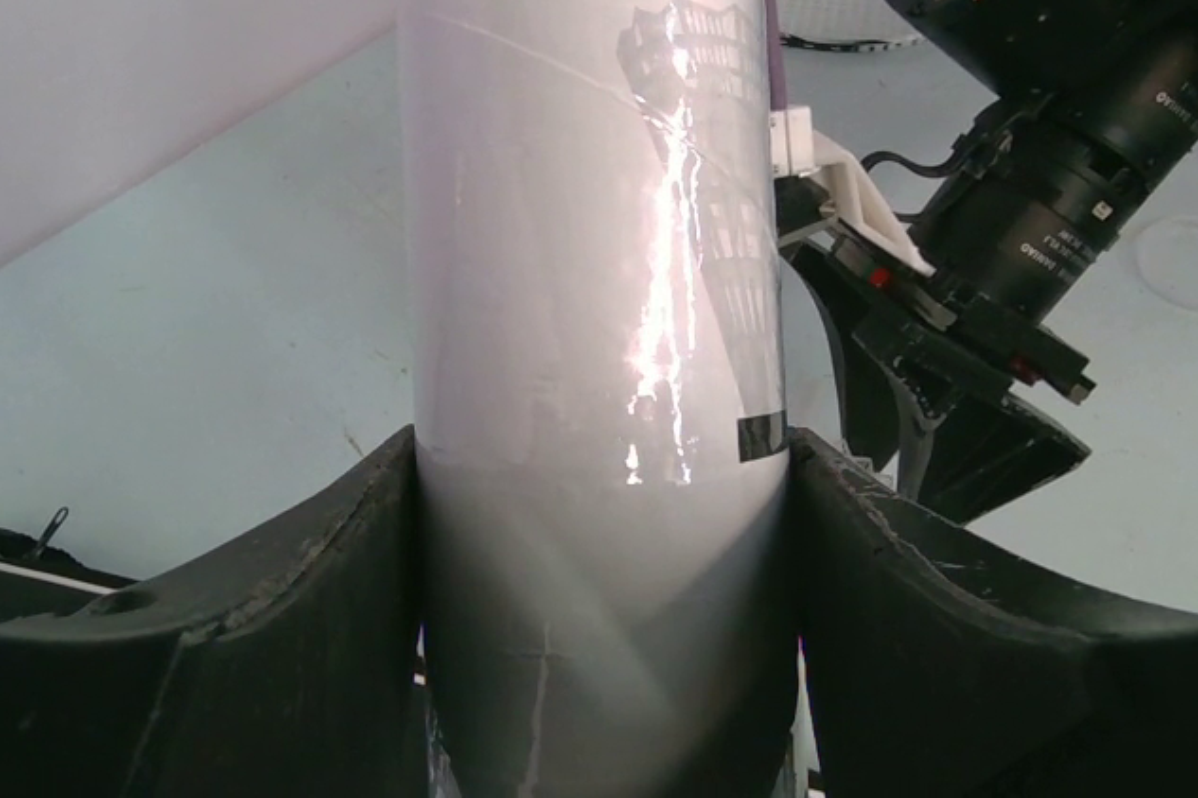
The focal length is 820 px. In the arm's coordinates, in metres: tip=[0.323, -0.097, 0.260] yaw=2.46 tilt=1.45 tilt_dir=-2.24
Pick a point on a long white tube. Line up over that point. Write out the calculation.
Long white tube: at (580, 12)
Where the gripper would land: (612, 444)
Gap right in the image ≈ 0.001 m
Gap up in the image ≈ 0.029 m
Image right, in the arm's axes = (cos(yaw), sin(yaw)) = (cos(2.46), sin(2.46)) = (-0.777, 0.630)
Image up, in the arm's axes = (-sin(yaw), cos(yaw)) = (-0.630, -0.777)
Move = gap right × image right + gap up × image up = 0.001 × (-0.777, 0.630) + 0.029 × (-0.630, -0.777) = (-0.019, -0.022) m
Target = tip + move = (0.323, -0.097) + (-0.019, -0.022) = (0.304, -0.119) m
Distance to move = √((-0.019)² + (-0.022)²) = 0.029 m
Lined up already (within 0.02 m)? 0.029 ≥ 0.02, so no
